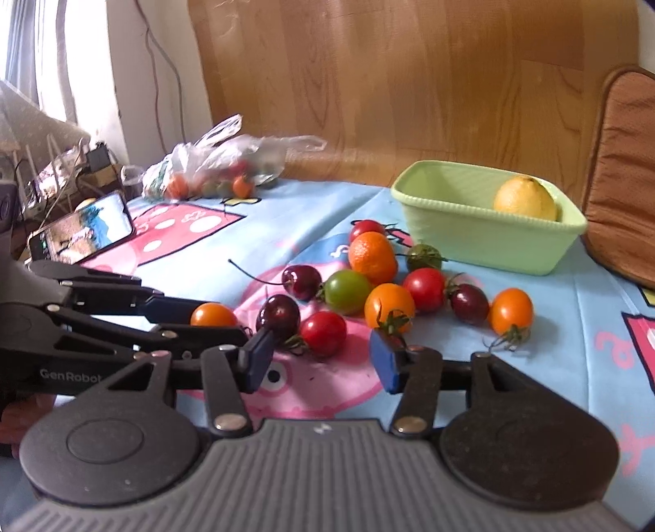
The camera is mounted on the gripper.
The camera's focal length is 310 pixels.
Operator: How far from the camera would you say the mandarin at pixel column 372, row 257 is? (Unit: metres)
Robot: Looks like 0.20 m.
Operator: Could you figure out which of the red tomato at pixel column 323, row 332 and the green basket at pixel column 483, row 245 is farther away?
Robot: The green basket, I'd say.
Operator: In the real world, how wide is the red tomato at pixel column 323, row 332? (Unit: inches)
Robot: It's about 1 in across.
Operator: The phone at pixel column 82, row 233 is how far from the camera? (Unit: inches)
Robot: Close to 12 in.
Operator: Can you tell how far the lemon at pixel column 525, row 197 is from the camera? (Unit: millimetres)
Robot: Estimated at 224 mm.
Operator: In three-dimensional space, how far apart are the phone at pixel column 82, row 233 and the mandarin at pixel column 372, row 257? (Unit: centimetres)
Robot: Around 36 cm.
